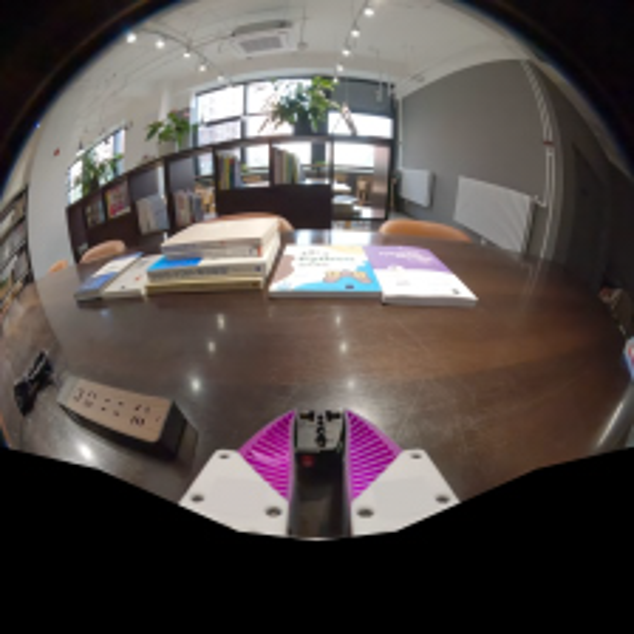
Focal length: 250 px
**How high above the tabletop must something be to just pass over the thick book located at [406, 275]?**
1.7 cm.

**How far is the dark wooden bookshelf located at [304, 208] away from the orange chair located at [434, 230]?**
90.1 cm.

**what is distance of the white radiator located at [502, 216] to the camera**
205.3 cm.

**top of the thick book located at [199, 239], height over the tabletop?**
9.1 cm.

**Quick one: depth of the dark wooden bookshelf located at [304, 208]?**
147.7 cm.

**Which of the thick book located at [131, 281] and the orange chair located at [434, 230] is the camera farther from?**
The orange chair.

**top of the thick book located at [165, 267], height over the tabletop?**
5.2 cm.

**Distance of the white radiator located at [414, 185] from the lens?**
433.1 cm.

